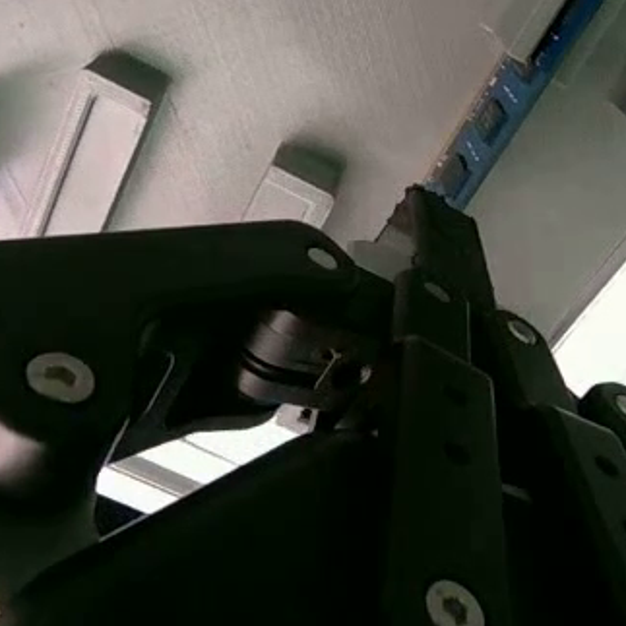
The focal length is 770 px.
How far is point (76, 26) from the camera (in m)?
0.177
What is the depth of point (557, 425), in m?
0.103
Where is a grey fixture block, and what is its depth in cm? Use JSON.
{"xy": [117, 97], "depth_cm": 17.4}
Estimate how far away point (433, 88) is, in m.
0.184
